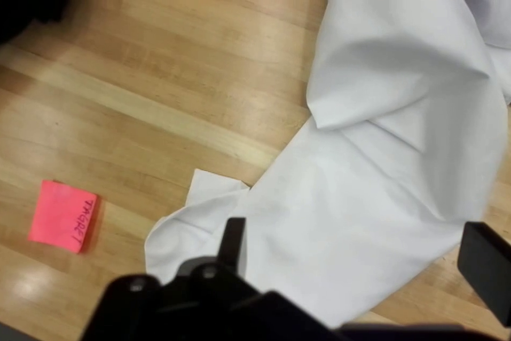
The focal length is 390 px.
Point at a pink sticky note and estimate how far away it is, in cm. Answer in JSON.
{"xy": [66, 203], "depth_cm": 47.5}
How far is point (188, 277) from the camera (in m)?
0.112
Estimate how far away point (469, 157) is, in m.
0.362
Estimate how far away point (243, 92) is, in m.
0.437
